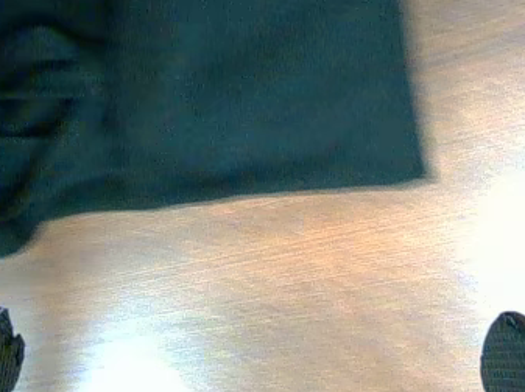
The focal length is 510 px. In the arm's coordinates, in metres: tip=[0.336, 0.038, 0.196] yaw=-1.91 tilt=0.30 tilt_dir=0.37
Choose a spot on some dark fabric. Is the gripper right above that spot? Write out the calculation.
Dark fabric: pixel (162, 64)
Going straight down, the gripper lands at: (319, 151)
Error right in the image ≈ -0.084 m
Error up in the image ≈ 0.045 m
Image right, in the arm's axes = (cos(yaw), sin(yaw)) = (cos(-1.91), sin(-1.91)) = (-0.333, -0.943)
Image up, in the arm's axes = (-sin(yaw), cos(yaw)) = (0.943, -0.333)
Move = error right · image right + error up · image up = -0.084 · (-0.333, -0.943) + 0.045 · (0.943, -0.333) = (0.070, 0.064) m
Target = tip + move = (0.336, 0.038) + (0.070, 0.064) = (0.406, 0.102) m
Distance to move = √(0.070² + 0.064²) = 0.095 m
Lined up (within 0.02 m)? 0.095 ≥ 0.02, so no
